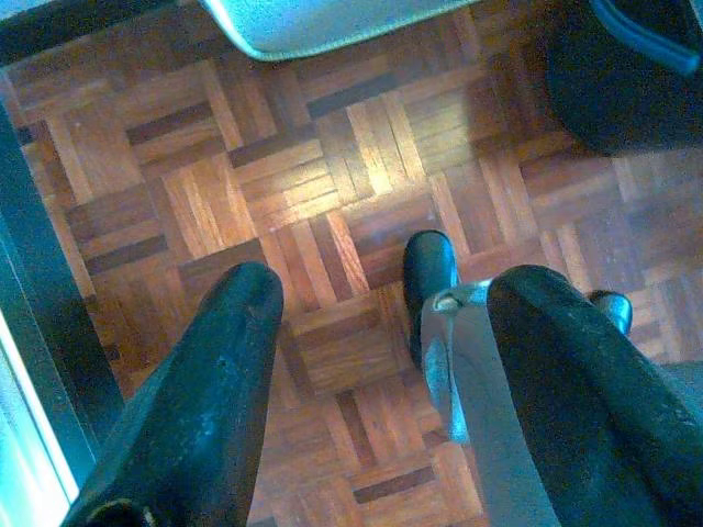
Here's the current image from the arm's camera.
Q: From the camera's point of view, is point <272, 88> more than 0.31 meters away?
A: Yes.
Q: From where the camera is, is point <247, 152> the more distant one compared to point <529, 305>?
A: Yes.
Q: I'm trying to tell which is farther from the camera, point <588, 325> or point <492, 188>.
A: Given point <588, 325> and point <492, 188>, the farther one from the lens is point <492, 188>.
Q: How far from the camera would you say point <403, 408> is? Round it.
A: The distance from the camera to point <403, 408> comes out to 0.65 meters.
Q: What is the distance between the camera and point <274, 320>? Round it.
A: The image puts point <274, 320> at a depth of 0.09 meters.
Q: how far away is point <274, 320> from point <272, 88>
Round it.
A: Measured point to point, point <272, 88> and point <274, 320> are 0.58 meters apart.
